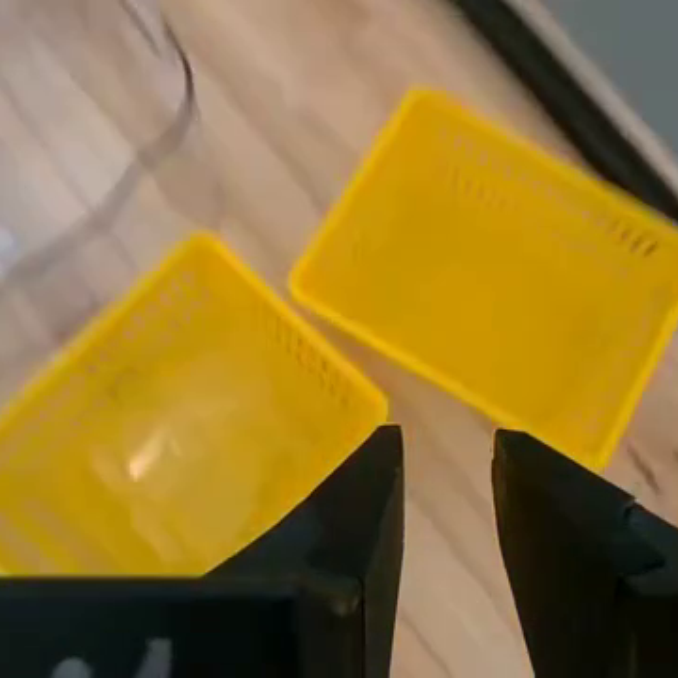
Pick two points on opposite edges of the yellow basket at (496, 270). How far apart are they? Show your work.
Actual size ~ 15.4 cm
Edges: (352, 183), (654, 364)
Apparent size = sqrt((654 - 352)**2 + (364 - 183)**2) = 352 px
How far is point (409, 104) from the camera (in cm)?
27.1
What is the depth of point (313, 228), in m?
0.319
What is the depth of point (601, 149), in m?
0.324
